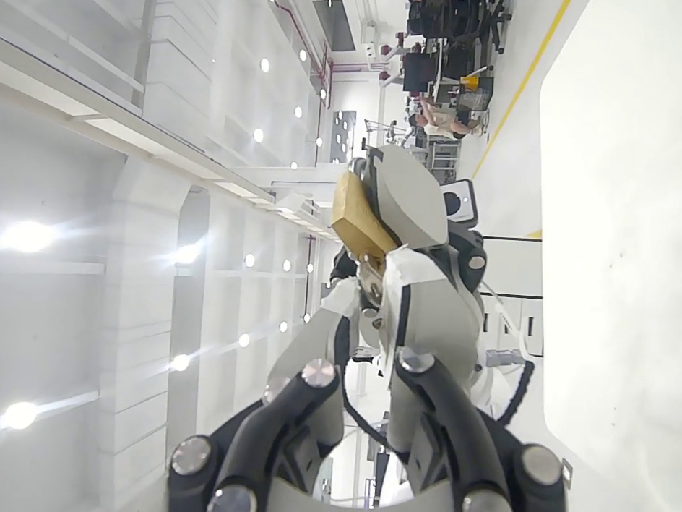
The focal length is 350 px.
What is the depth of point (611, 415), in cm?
37.0
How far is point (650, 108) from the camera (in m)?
0.31
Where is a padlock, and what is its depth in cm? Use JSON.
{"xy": [354, 221], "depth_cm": 14.4}
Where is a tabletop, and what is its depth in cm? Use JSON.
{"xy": [662, 259], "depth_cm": 29.8}
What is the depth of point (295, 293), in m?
6.46
